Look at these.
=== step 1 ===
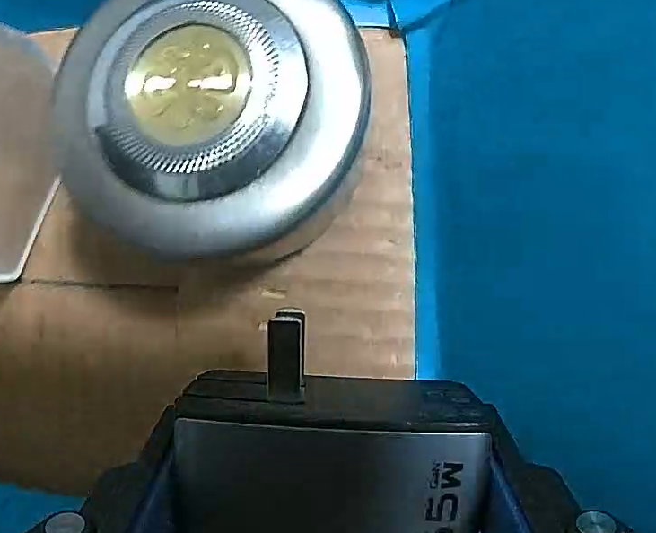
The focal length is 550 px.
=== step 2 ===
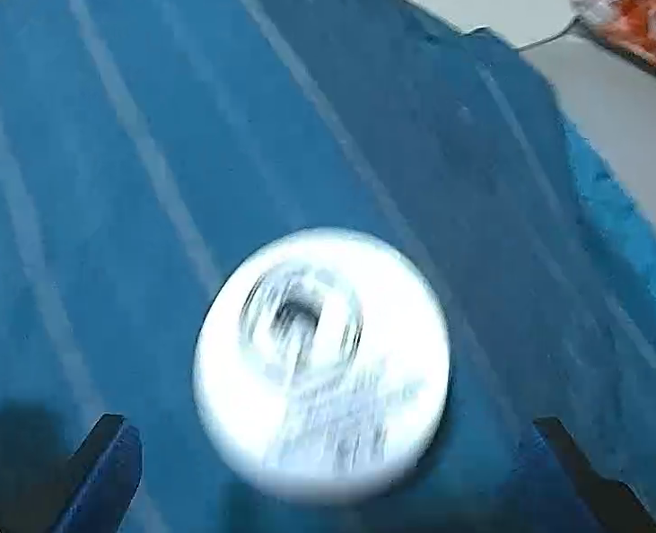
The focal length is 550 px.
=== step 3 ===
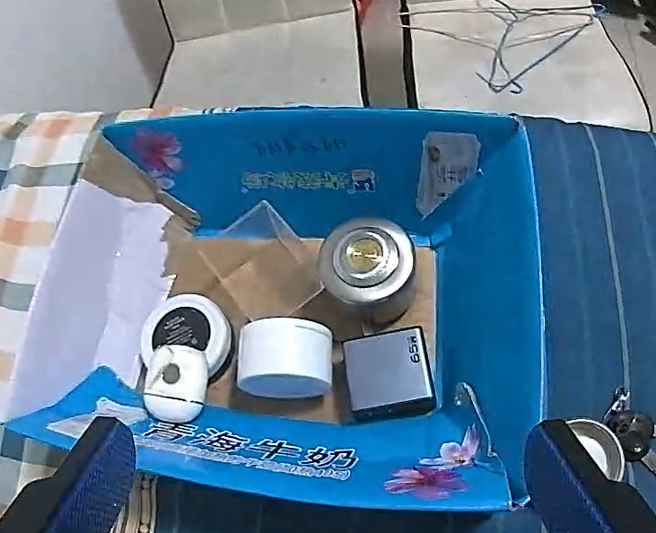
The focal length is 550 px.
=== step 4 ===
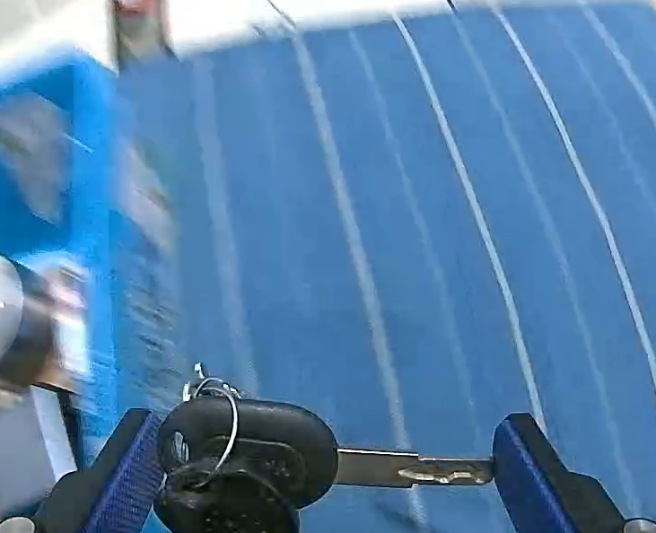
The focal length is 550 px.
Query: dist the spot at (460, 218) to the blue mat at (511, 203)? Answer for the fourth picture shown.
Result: About 1.2 inches.
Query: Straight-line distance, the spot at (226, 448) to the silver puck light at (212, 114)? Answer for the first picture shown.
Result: About 2.3 inches.
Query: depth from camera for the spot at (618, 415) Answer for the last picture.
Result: About 9.2 inches.
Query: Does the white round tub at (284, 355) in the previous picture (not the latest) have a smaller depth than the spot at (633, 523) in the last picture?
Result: No.
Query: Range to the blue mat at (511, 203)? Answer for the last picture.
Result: About 11.0 inches.
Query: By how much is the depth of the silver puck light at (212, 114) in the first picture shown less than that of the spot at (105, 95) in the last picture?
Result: 4.2 inches.
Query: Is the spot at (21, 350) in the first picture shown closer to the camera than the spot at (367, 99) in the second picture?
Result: Yes.
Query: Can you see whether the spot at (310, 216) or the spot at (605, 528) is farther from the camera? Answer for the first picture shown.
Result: The spot at (310, 216).
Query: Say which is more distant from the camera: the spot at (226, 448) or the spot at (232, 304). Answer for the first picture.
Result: The spot at (232, 304).
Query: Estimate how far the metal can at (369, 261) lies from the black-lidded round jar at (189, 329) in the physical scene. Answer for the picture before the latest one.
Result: About 5.8 inches.
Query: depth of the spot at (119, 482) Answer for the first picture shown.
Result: About 3.1 inches.
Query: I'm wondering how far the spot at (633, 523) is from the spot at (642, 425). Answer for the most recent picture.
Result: About 7.6 inches.
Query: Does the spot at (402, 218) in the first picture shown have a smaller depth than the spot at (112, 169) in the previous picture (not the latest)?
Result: Yes.
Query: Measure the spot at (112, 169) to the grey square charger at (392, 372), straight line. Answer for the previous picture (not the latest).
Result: About 10.8 inches.
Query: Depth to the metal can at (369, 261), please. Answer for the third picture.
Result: About 14.9 inches.
